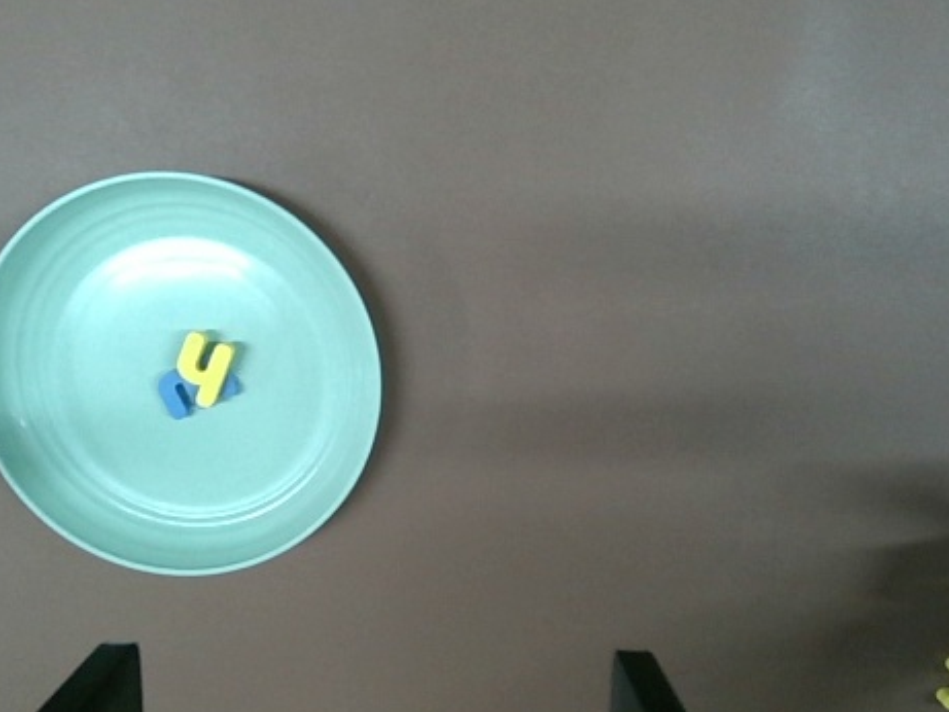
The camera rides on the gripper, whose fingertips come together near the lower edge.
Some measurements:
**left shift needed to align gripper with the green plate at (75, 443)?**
yes

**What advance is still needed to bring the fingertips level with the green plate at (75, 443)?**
around 24.6 centimetres

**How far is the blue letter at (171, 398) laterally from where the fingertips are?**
left 11.8 centimetres

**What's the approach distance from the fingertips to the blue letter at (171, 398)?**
around 23.8 centimetres

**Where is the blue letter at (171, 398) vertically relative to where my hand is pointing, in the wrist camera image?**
up 3.6 centimetres

